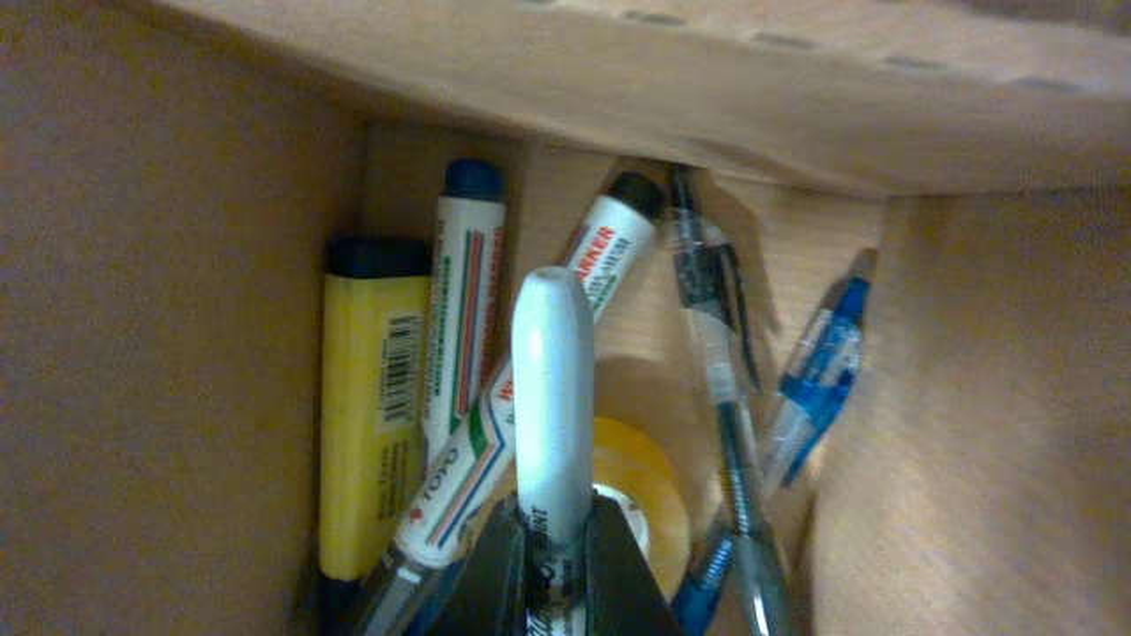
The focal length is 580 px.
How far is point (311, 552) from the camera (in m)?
0.148
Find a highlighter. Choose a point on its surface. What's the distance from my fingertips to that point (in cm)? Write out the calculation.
Where the fingertips would meet: pixel (559, 526), depth ≈ 9.5 cm
Highlighter: pixel (379, 267), depth ≈ 13.1 cm
Forward = object depth - fingertip depth = 13.1 - 9.5 = 3.6 cm
Right of the fingertips ≈ -4.1 cm
Down from the fingertips ≈ -4.6 cm
Distance = √(forward² + right² + down²) = √(3.6² + (-4.1)² + (-4.6)²) = 7.1 cm
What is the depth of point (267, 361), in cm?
11.8
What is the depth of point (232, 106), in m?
0.097
